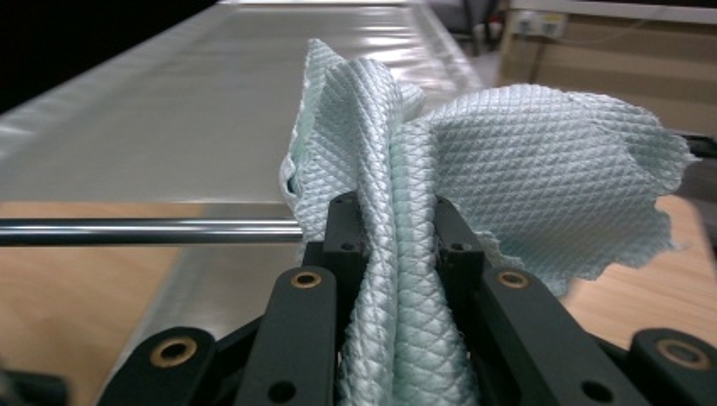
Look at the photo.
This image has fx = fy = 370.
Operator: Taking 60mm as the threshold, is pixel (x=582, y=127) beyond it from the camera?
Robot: yes
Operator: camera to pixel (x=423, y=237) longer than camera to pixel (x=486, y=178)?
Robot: no
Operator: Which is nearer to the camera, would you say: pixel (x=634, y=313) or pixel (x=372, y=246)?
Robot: pixel (x=372, y=246)
